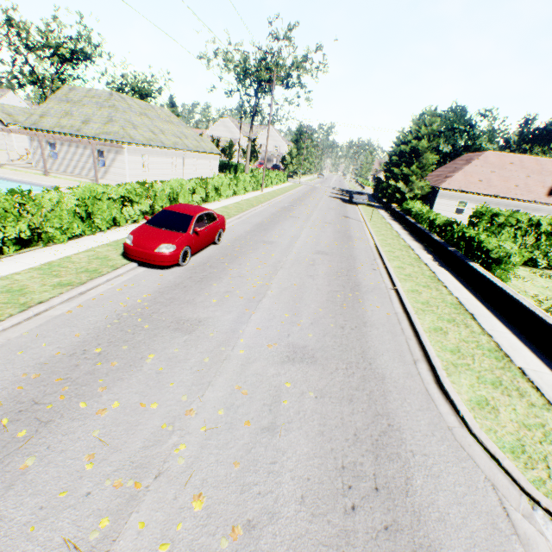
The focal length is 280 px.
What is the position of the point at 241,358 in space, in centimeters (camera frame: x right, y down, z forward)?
(-70, 169, 568)

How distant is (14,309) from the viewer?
6004 mm

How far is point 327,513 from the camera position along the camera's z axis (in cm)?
333

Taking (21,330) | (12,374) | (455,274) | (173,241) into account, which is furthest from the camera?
(455,274)

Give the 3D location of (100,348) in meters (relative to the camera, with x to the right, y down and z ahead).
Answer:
(-3.43, 1.42, 5.39)

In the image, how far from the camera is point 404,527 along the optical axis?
130 inches

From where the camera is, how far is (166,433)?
3.99m

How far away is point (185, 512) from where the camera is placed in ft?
10.3

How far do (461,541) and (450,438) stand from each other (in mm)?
1533

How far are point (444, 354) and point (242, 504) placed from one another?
5605 mm

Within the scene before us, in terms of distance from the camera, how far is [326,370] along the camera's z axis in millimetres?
5695

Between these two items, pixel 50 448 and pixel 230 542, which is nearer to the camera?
pixel 230 542

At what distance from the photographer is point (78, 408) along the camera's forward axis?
4.18 metres

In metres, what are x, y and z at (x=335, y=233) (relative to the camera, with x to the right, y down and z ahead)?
(3.81, -2.75, 17.78)

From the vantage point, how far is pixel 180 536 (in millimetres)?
2949

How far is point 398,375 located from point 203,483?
14.1 feet

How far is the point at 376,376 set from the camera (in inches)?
226

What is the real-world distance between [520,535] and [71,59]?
74.4 m

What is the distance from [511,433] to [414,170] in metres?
30.6

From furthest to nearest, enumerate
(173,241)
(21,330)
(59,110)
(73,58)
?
(73,58), (59,110), (173,241), (21,330)

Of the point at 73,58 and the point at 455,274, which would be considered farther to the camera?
the point at 73,58

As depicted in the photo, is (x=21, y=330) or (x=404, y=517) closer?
(x=404, y=517)

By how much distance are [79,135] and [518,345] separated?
32.4m
